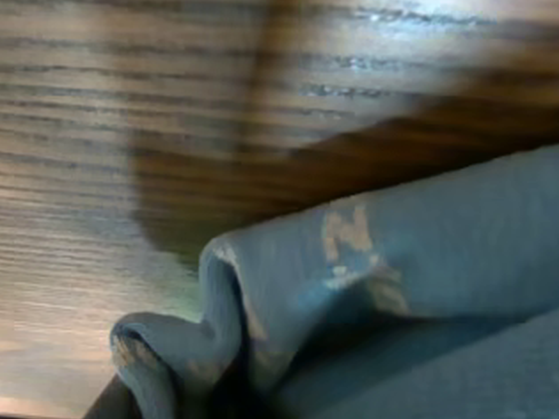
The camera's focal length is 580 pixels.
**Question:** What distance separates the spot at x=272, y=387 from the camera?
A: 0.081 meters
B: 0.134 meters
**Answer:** A

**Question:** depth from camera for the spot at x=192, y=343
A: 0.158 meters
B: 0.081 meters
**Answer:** B

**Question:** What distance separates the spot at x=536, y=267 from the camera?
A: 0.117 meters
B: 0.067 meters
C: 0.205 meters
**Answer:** B

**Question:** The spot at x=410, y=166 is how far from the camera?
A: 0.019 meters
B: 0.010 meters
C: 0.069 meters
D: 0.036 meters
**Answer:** C

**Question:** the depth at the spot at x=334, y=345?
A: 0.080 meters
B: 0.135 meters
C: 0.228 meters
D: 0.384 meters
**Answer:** A

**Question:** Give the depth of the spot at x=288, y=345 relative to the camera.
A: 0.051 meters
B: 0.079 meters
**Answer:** B

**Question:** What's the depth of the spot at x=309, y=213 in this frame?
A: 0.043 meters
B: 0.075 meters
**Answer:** B

